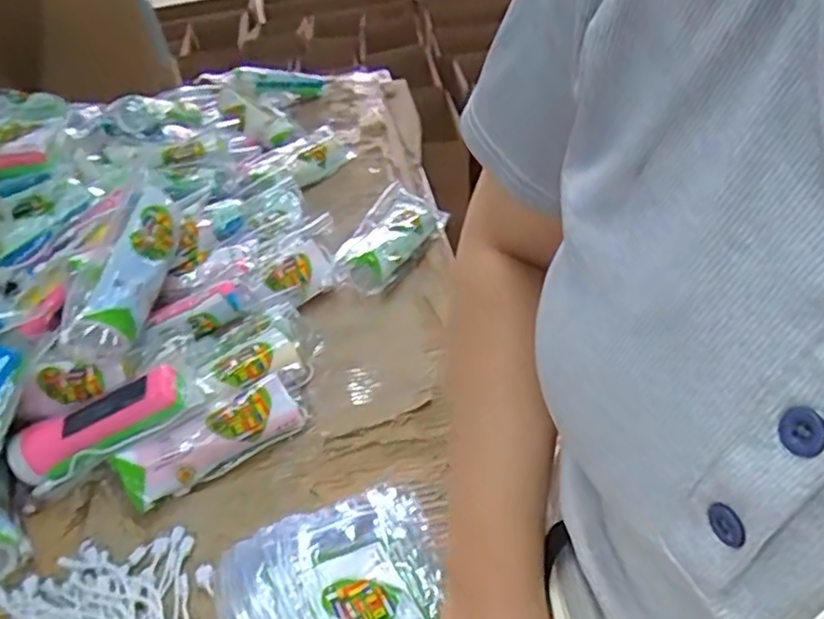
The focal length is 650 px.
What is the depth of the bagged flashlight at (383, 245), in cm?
82.2
